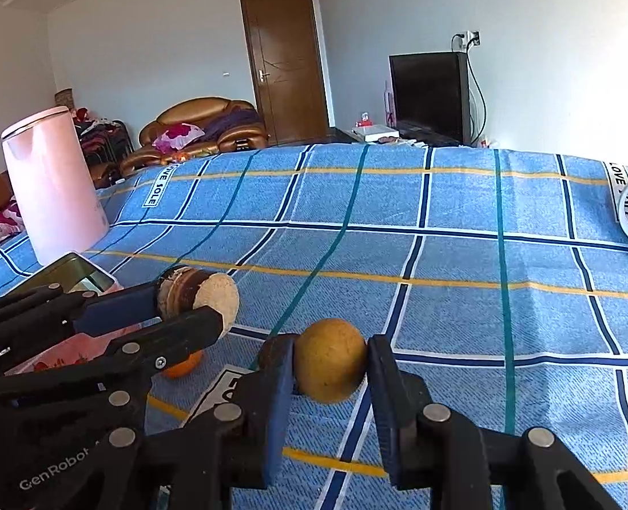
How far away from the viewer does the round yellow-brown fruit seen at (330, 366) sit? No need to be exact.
About 11 cm.
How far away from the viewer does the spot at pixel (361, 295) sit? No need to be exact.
About 26 cm.
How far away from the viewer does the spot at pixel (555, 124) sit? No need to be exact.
About 102 cm.
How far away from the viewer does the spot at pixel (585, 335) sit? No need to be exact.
About 18 cm.
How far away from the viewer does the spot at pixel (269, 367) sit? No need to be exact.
About 10 cm.
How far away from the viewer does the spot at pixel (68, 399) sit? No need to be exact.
About 8 cm.
